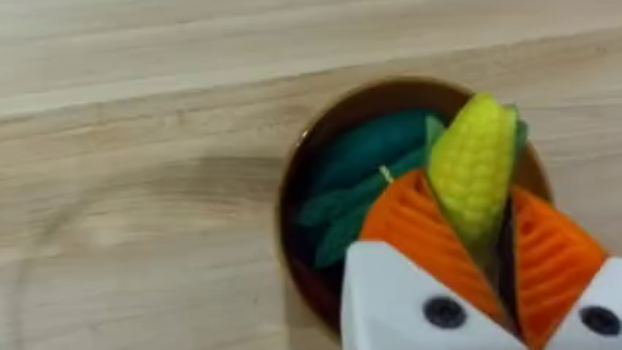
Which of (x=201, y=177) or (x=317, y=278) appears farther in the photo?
(x=201, y=177)

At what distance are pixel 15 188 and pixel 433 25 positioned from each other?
0.302 m

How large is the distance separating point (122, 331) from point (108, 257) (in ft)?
0.150

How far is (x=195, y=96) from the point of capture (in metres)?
0.360

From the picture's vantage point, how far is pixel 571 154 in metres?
0.369

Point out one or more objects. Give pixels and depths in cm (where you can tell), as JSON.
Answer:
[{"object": "vegetable", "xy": [470, 167]}, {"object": "bucket", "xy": [311, 211], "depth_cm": 29.9}]

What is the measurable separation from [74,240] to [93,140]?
0.213 feet

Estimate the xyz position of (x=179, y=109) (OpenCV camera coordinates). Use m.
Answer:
(-0.087, -0.043, 0.357)

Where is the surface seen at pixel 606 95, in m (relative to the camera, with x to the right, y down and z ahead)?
(0.218, -0.059, 0.383)

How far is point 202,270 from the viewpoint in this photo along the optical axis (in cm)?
33.2

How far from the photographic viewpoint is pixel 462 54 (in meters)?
0.383

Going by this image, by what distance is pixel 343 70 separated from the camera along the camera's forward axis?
1.222ft

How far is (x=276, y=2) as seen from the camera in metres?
0.382

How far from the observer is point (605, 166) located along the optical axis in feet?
1.211

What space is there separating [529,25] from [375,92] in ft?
0.546

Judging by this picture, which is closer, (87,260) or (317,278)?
(317,278)

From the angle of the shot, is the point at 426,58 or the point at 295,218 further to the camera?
the point at 426,58

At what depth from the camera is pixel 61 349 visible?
1.032 ft
